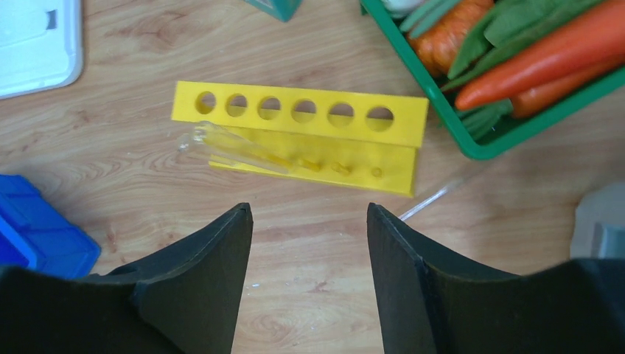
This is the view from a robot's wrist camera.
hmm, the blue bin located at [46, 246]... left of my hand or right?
left

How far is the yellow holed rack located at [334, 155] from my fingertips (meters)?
0.193 meters

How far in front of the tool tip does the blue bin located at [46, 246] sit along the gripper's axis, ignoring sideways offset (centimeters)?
8.3 centimeters

